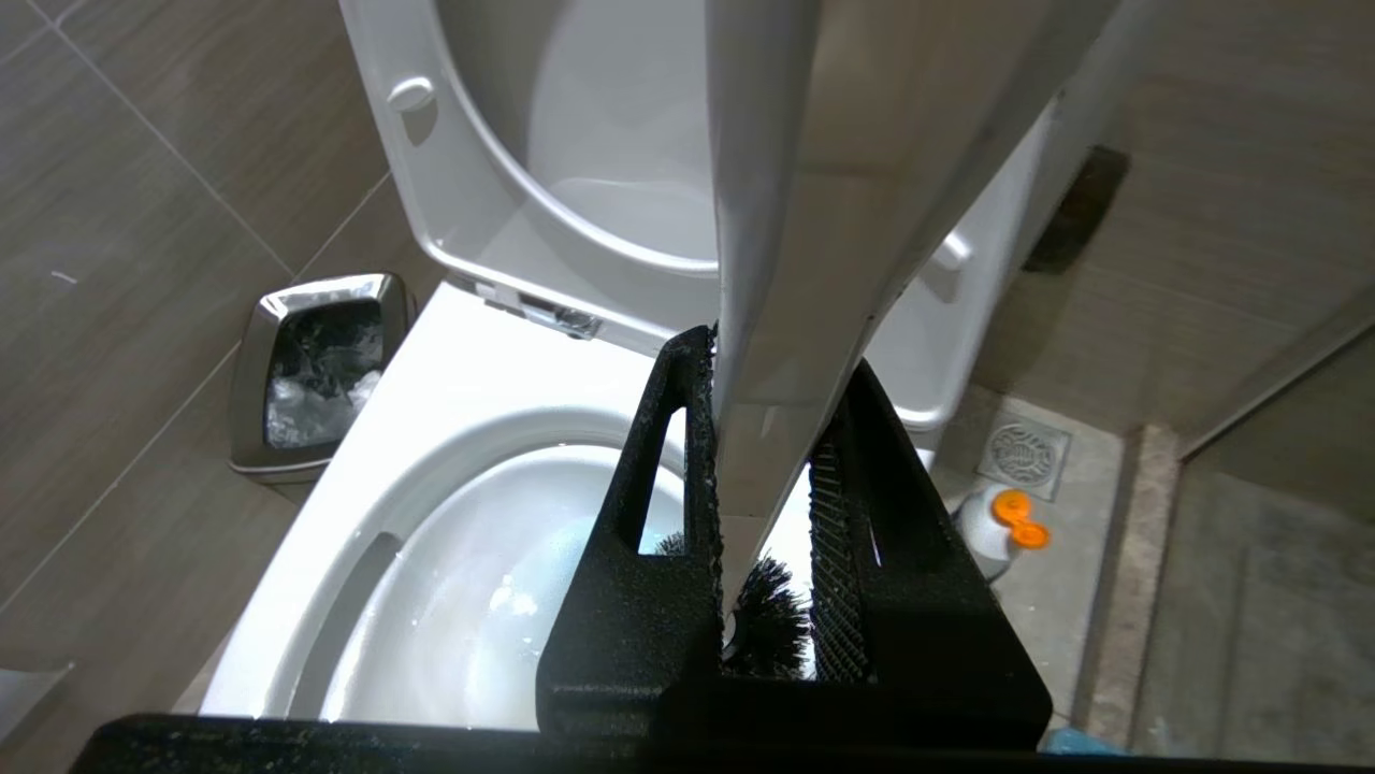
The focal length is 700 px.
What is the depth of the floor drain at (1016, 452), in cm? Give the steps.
Actual size ≈ 9.4 cm
Edge pixels: (987, 442), (1061, 468)
Apparent size = √((1061 − 987)² + (468 − 442)²) = 78 px
Depth = focal length × actual size ÷ apparent size = 700 × 9.4 ÷ 78 = 84.4 cm
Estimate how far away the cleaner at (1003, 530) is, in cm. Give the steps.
Actual size ≈ 6.1 cm
Edge pixels: (981, 492), (1017, 555)
Apparent size = √((1017 − 981)² + (555 − 492)²) = 73 px
Depth = focal length × actual size ÷ apparent size = 700 × 6.1 ÷ 73 = 58.5 cm
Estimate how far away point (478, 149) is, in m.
0.414
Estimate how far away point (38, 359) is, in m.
0.583
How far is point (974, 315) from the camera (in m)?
0.348
